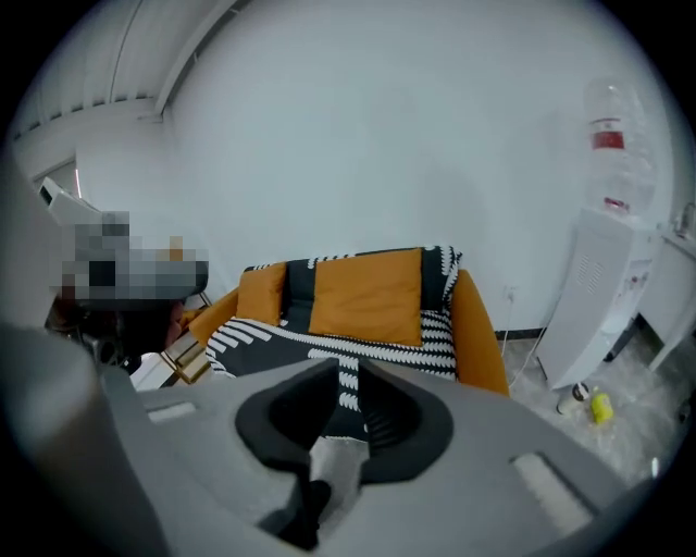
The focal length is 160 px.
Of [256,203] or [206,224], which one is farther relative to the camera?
[206,224]

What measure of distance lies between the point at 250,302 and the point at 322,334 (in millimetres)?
615

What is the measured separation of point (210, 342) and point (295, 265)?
0.835 m

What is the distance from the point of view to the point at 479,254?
633mm

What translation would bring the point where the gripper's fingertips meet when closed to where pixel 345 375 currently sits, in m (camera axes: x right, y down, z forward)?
(0.001, 0.296, 0.420)

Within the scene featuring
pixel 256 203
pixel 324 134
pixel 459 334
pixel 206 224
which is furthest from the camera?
pixel 206 224

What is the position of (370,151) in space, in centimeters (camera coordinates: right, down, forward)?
(9.9, -53.3, 59.2)

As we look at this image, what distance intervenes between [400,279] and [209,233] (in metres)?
1.679

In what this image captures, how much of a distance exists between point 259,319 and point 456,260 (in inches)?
45.31

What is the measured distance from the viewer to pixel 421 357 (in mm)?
506

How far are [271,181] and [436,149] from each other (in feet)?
2.754

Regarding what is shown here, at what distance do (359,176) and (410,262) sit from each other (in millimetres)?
442

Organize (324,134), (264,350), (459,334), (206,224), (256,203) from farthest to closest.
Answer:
(206,224) → (256,203) → (264,350) → (324,134) → (459,334)

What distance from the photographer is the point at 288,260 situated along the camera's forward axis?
3.460 feet

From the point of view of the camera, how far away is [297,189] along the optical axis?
2.574 feet

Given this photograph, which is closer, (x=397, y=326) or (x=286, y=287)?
(x=397, y=326)

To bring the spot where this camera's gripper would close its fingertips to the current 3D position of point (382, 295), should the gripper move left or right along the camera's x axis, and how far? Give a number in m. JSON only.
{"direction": "right", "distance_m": 0.149}

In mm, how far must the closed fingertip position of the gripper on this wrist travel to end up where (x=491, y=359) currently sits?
433

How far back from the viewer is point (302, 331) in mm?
817

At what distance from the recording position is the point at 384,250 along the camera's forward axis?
0.793m

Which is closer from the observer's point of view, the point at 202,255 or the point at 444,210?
the point at 444,210

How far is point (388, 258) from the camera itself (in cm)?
68.9

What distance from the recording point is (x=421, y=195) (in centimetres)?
61.8

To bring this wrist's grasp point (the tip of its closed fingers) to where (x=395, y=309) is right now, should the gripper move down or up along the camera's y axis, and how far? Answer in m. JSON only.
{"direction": "down", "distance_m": 0.072}

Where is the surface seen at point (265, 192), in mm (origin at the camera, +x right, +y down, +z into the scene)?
(-480, -505, 847)

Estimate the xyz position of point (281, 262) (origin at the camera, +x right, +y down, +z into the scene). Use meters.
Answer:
(-0.439, -0.097, 1.044)

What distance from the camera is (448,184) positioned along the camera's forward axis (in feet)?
1.820
